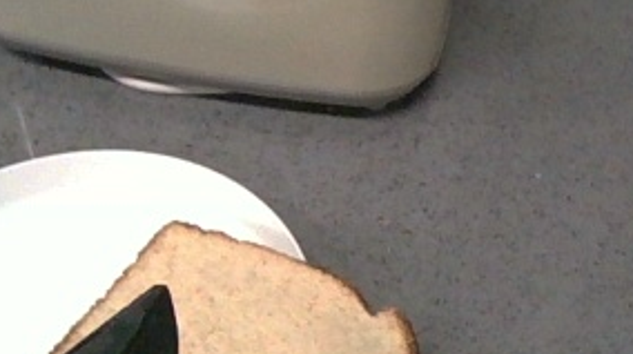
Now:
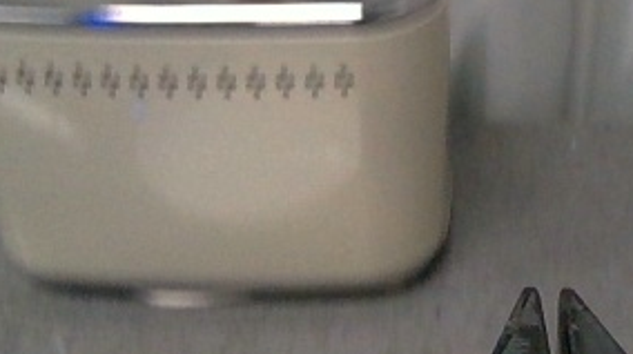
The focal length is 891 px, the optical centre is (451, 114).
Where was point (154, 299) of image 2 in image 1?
[124, 80]
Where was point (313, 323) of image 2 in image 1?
[286, 130]
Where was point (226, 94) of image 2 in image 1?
out of view
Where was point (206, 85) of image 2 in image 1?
out of view
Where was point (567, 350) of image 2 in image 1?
on the gripper
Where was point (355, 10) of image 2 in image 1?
out of view
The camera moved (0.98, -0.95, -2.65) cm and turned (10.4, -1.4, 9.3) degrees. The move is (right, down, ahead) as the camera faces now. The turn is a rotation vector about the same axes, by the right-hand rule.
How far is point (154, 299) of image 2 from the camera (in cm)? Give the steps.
In image 1: (124, 80)
Lens distortion: small
Corrected for the turn = (124, 80) rotated by (-10.4, 1.4, -9.3) degrees = (156, 294)
Parallax in y = 294 − 299 = -5 px, too small to triangulate
Depth ≈ 49.4 cm
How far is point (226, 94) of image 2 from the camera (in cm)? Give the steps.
In image 1: out of view, so can't triangulate
Depth ≈ 41.1 cm
